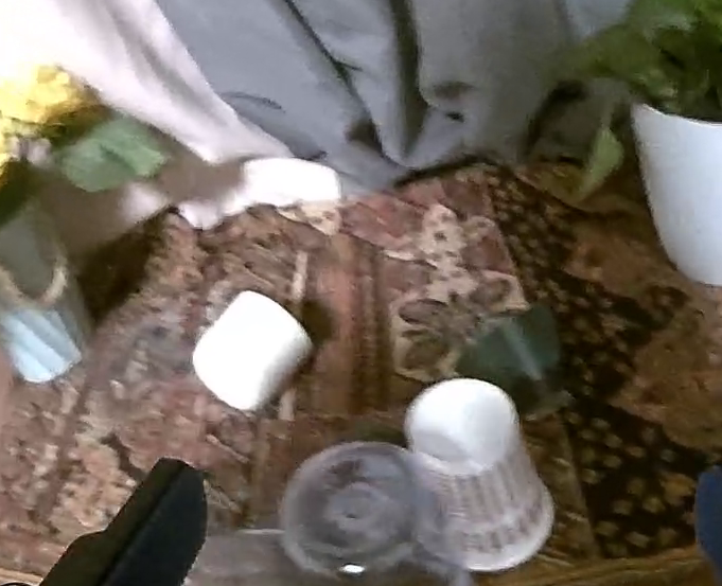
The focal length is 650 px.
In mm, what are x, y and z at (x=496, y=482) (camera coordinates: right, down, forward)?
(63, 90, 295)

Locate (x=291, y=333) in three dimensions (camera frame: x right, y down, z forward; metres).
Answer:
(-0.050, 0.029, 0.467)

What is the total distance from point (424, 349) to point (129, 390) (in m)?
0.27

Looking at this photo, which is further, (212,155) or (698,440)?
(212,155)

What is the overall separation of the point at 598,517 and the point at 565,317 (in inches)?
6.51

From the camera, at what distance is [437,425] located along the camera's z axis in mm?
311

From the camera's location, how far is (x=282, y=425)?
18.24 inches

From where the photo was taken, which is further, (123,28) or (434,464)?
(123,28)

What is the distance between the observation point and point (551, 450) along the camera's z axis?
37.7cm

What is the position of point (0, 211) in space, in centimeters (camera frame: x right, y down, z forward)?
(-29.4, -6.3, 46.8)

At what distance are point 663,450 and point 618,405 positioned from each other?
45mm

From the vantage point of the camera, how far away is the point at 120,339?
60.7cm

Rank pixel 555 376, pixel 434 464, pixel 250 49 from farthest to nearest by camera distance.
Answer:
pixel 250 49 → pixel 555 376 → pixel 434 464

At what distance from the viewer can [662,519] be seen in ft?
1.05

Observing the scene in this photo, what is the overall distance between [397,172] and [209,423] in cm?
28.6

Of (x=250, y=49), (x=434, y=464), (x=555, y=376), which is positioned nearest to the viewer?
(x=434, y=464)

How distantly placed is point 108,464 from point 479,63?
42.8 cm

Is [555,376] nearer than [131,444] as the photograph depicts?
Yes

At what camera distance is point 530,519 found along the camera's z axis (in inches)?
12.73

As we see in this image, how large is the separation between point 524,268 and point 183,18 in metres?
0.35

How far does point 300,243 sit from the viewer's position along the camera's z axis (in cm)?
63.5

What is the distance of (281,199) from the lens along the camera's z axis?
2.123 feet

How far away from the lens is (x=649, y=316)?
1.407 feet
